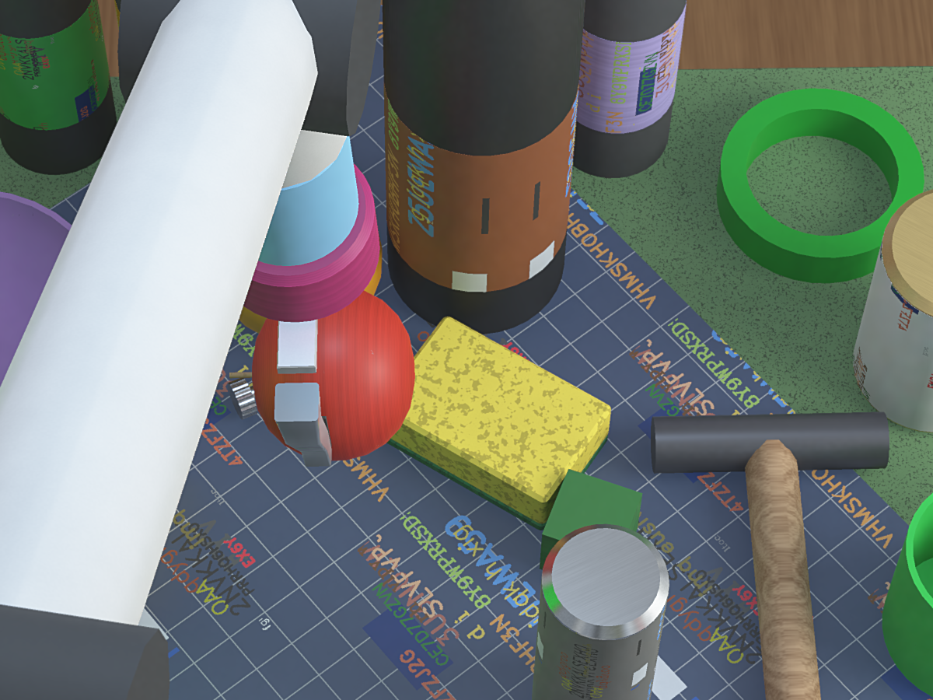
Prompt: Which one is closer up, the spot at pixel <353, 10> or the can seen at <599, 616>?
Response: The spot at pixel <353, 10>

Prompt: Now find how far the spot at pixel <655, 354> is from the hammer seen at <775, 511>. Answer in feet.
Response: 0.4 feet

Prompt: Quick one: depth of the hammer seen at <775, 511>? Answer in feet.
Response: 4.3 feet

Prompt: How far is the sponge seen at <498, 422> from where the picture was taken? Answer in feet.
Response: 4.4 feet

Prompt: The spot at pixel <905, 375> is how far from the camera? Answer in feet.
Response: 4.4 feet

Prompt: Could you tell me how far apart the sponge seen at <498, 422> and the can seen at <599, 616> really are? Answer in feet.
Response: 0.6 feet

Prompt: Estimate depth: the spot at pixel <655, 354>. Answer in feet.
Response: 4.6 feet

